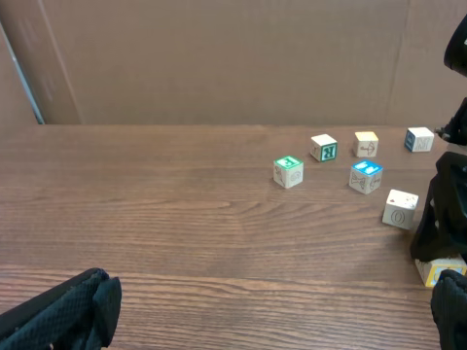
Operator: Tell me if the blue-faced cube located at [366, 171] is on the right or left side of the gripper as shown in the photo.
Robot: right
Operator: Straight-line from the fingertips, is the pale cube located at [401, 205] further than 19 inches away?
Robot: no
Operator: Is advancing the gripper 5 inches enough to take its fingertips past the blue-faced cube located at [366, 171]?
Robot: no
